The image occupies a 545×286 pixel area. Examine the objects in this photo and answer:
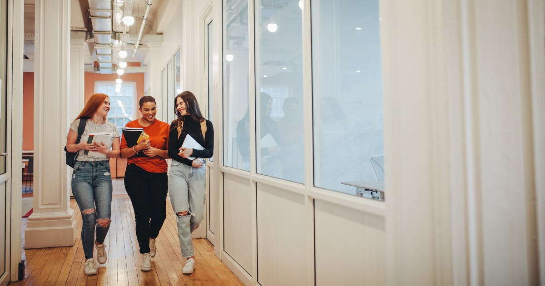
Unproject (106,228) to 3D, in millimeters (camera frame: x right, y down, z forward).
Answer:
(-1358, 698, 3357)

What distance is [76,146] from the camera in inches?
126

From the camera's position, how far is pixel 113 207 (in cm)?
688

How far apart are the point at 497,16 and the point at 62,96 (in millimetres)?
4430

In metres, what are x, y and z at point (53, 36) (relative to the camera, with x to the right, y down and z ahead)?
(-2.39, -1.15, 4.46)

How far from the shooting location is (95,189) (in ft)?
10.7

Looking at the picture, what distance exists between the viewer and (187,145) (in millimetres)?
3186

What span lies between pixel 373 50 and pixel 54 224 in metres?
3.92

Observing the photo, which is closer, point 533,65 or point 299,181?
point 533,65

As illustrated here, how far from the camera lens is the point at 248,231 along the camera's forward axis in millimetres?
3070

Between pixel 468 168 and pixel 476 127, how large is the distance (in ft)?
0.38

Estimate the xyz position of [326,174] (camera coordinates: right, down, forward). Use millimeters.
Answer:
(272, 157, 2072)

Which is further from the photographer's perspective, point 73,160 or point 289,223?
point 73,160

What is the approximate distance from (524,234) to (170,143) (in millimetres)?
2634

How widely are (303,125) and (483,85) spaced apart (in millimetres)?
1195

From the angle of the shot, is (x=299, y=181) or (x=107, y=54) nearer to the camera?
(x=299, y=181)

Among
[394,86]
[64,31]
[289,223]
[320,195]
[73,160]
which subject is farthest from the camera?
[64,31]

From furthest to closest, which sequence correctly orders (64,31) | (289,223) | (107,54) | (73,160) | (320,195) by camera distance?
(107,54) > (64,31) > (73,160) > (289,223) > (320,195)

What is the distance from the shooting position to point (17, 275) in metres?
3.12

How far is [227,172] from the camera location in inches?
142

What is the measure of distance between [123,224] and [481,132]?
520 centimetres

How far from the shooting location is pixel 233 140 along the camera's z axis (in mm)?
3623

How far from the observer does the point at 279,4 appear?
2629 millimetres
